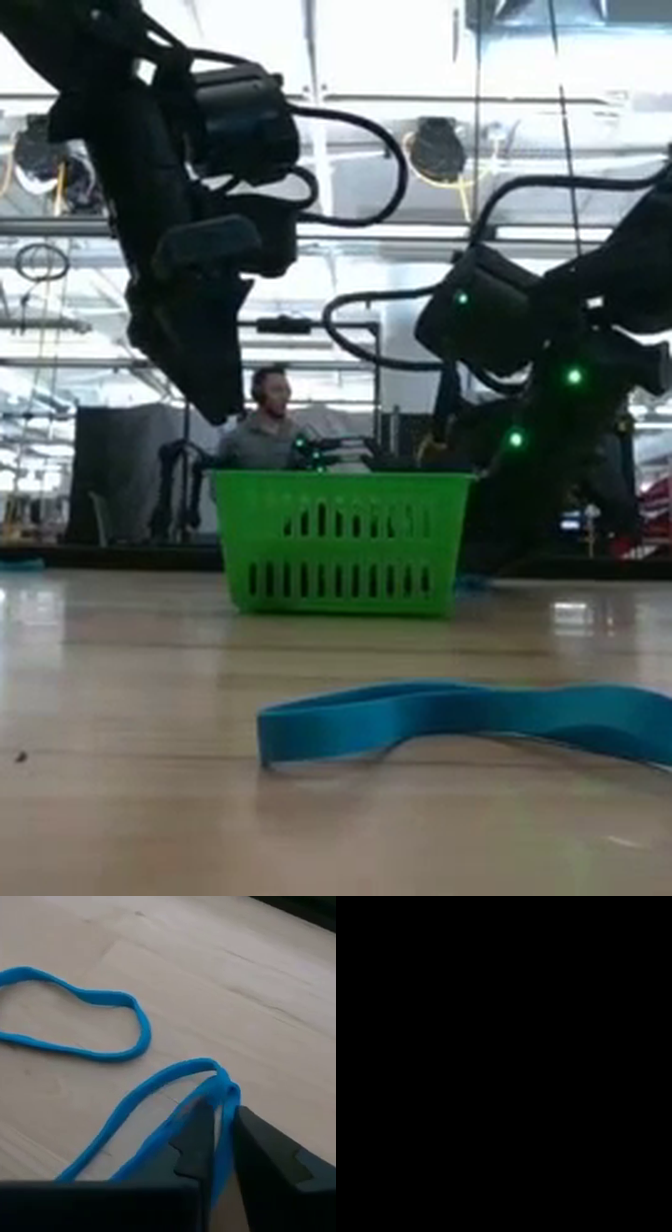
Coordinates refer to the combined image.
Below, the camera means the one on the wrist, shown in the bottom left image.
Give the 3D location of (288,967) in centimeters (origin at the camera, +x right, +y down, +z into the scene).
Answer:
(4.8, -3.9, 11.7)

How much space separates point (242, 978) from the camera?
0.375 ft

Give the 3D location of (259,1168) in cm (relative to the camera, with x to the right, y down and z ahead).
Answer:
(2.3, 2.7, 7.5)

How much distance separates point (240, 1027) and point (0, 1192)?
0.087 meters

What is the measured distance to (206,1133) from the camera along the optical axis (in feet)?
0.264

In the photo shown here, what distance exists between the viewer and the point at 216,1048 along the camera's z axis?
10.4cm

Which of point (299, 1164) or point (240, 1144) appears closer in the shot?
point (299, 1164)

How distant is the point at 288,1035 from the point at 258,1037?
0.011m

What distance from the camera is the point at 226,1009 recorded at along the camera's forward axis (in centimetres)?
10.9

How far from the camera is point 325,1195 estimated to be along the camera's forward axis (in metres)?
0.045

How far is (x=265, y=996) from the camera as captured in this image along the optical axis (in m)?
0.111

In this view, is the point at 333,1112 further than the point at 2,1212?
Yes

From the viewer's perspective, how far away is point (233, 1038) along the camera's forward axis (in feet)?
0.343

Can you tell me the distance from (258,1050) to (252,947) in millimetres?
47

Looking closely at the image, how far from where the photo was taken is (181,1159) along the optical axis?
66mm

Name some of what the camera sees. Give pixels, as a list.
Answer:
- pinched blue rubber band (154, 1144)

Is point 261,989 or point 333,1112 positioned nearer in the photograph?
point 333,1112

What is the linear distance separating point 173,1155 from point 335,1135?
2.20 inches
